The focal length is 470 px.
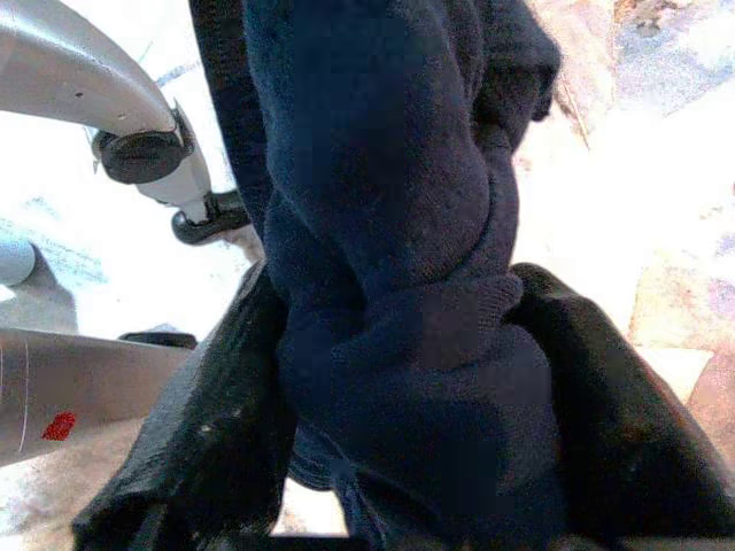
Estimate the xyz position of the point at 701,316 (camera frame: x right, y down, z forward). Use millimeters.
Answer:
(569, 79, 788)

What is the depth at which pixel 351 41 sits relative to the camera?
0.061 m

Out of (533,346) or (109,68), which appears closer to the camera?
(533,346)

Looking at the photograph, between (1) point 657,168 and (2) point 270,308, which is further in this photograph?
(1) point 657,168

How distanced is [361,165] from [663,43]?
1.116 metres

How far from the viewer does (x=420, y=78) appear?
0.200 feet

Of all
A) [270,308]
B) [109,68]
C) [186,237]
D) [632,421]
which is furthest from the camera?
[186,237]

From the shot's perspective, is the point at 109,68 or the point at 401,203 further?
the point at 109,68

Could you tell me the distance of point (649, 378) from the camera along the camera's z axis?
2.52 inches

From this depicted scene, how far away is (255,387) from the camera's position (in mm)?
64

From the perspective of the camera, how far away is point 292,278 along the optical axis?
0.073 m

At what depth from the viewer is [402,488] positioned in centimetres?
6.3

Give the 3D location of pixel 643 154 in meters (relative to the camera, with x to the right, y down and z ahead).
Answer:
(0.511, -0.214, 0.855)

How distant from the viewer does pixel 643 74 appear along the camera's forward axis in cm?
89.4

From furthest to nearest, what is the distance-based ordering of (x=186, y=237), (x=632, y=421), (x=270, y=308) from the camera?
(x=186, y=237) → (x=270, y=308) → (x=632, y=421)

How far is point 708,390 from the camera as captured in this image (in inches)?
29.96

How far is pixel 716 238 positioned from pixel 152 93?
914 millimetres

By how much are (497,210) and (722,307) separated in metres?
0.931

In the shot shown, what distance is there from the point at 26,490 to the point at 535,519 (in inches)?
36.26

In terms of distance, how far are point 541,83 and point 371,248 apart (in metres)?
0.058

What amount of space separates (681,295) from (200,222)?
822mm

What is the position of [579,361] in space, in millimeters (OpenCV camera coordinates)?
(31, 13, 67)

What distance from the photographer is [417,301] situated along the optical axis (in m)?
0.061
